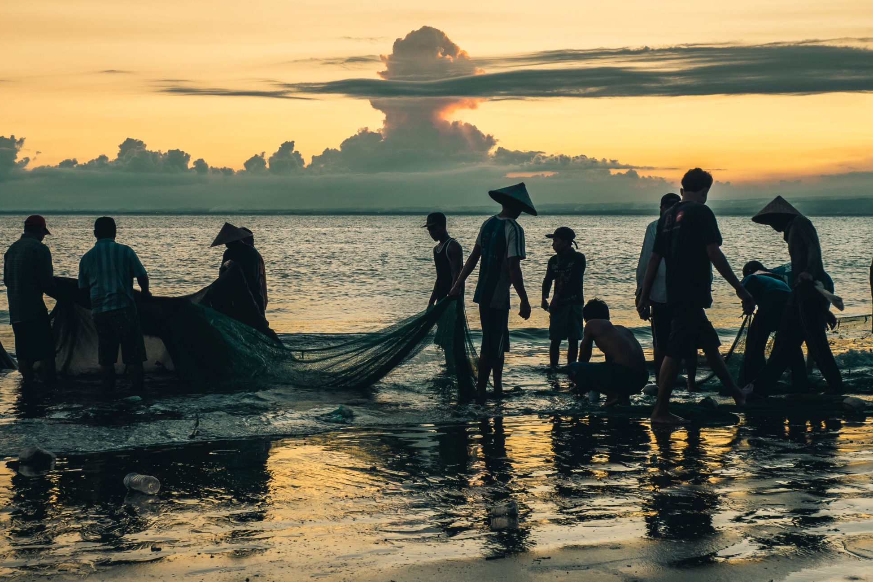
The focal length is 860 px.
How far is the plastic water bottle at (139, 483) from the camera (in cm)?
520.7
